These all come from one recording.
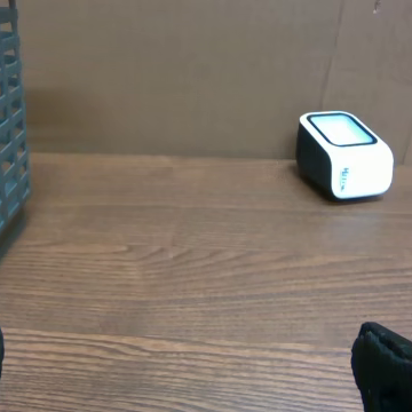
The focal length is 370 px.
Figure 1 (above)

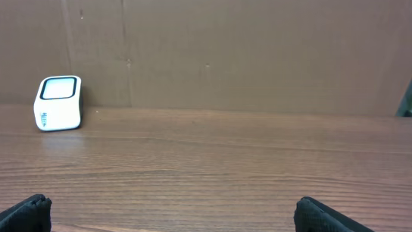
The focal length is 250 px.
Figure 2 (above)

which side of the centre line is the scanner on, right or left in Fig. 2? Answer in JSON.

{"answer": "left"}

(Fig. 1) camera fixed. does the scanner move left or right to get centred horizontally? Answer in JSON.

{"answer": "left"}

